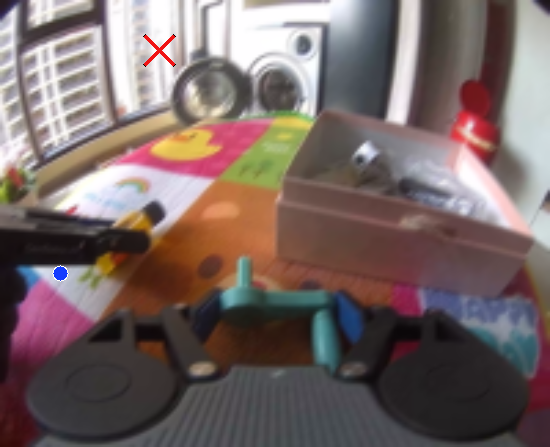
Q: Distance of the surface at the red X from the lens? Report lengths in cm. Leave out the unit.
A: 169
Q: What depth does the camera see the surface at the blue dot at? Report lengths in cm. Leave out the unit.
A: 17
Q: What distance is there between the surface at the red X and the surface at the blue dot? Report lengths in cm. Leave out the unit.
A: 243
